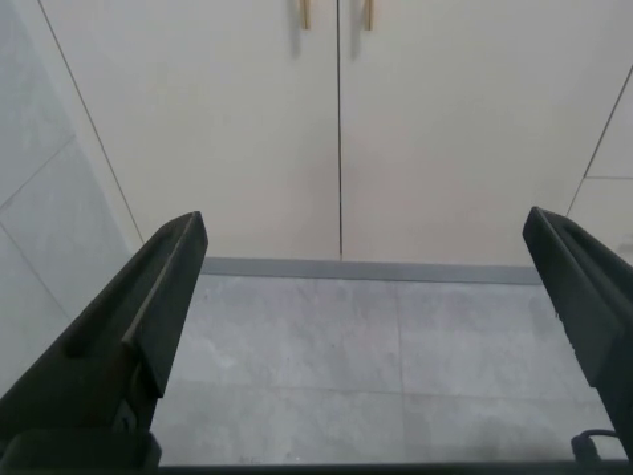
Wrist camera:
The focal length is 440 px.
**Question:** The surface at 235,195 to the surface at 232,422, how far?
**Answer:** 40.8 centimetres

**Question:** Can you measure the surface at 317,364 to the surface at 471,49?
**Answer:** 60.8 centimetres

**Question:** How far is the surface at 292,190 located from the surface at 216,222?
**Answer:** 17.6 centimetres

